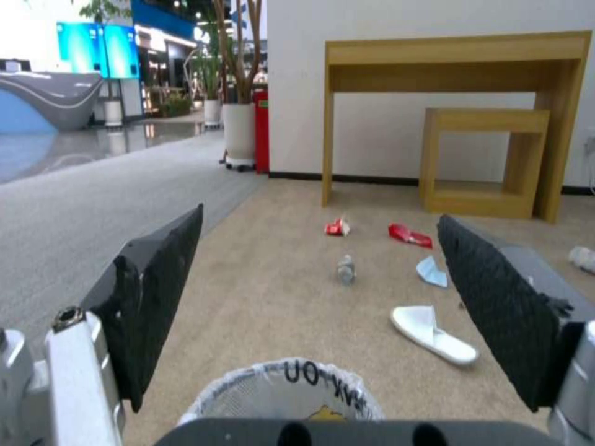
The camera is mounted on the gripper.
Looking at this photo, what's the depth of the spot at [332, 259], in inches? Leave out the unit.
51.3
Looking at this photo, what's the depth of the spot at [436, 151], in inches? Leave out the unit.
69.6
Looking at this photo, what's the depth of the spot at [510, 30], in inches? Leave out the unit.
79.5
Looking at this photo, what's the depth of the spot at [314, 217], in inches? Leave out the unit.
68.6
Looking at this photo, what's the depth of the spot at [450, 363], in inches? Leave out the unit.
31.3
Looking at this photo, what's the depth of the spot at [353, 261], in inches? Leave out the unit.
50.9
